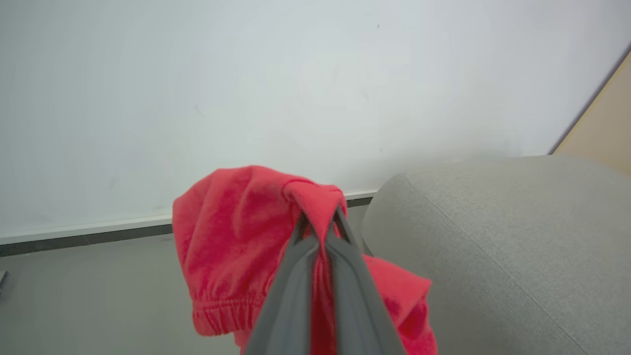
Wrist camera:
For this image, is the camera closer to the surface at <436, 287> or not, when compared with the surface at <234, 251>?

Nope.

Measure the straight-line distance from the surface at <340, 126> to the surface at <456, 292>. Roughly is fine. Write numbers in words.

Twenty inches.

How far is the surface at <562, 201> to the surface at <234, 251>? Roughly is fine. Write numbers in words.

Twenty-nine inches.

The surface at <499, 226> from the surface at <101, 41>, distance? Roughly is fine. Write numbers in words.

Thirty-two inches.

Find the depth of the surface at <456, 292>. Roughly is fine. Write numbers in words.

Seventeen inches.

